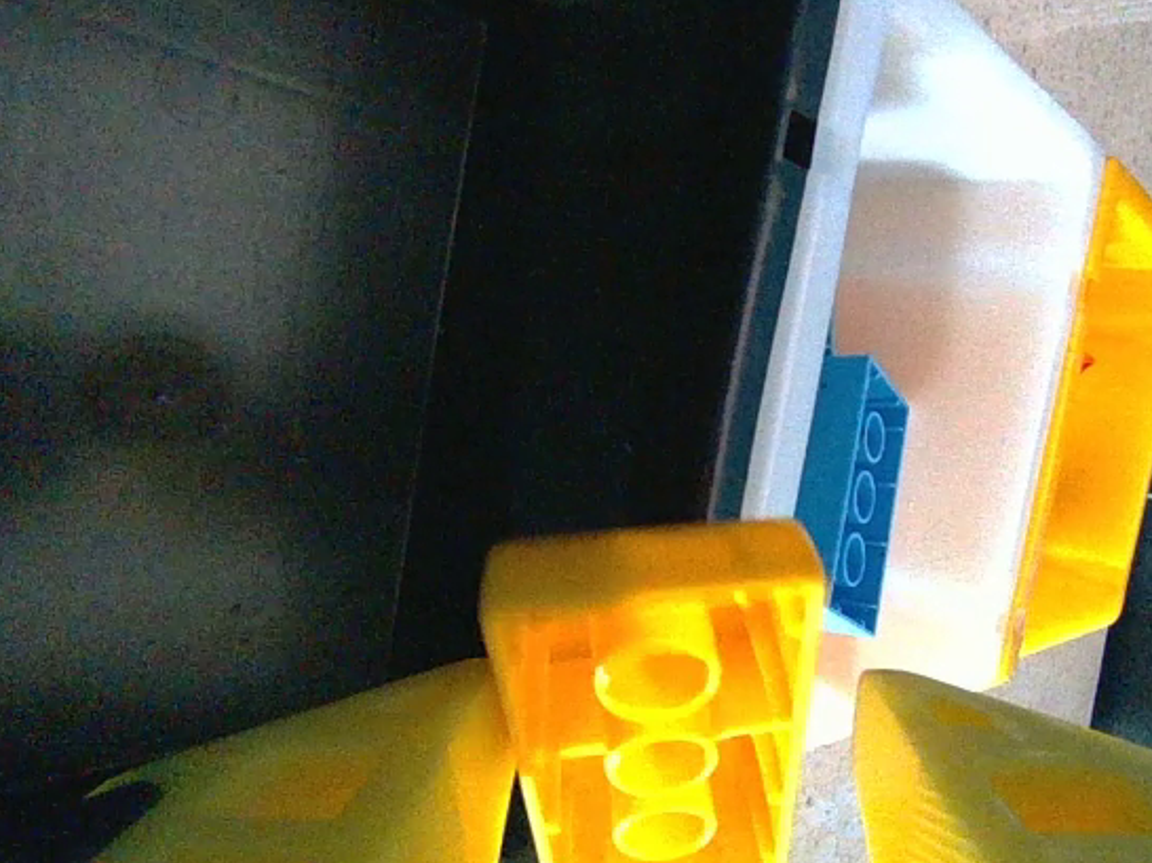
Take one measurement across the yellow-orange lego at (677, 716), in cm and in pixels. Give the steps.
True size ≈ 3.2 cm
Endpoints: (509, 727), (804, 708)
Apparent size = √((804 − 509)² + (727 − 708)²) = 296 px
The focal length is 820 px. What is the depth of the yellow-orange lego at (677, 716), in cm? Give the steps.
Depth = focal length × true size ÷ apparent size = 820 × 3.2 ÷ 296 = 8.9 cm
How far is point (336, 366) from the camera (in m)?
0.151
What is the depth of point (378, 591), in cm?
16.6
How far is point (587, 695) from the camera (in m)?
0.086
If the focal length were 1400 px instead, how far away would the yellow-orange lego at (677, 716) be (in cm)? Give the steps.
Depth = focal length × true size ÷ apparent size = 1400 × 3.2 ÷ 296 = 15.1 cm
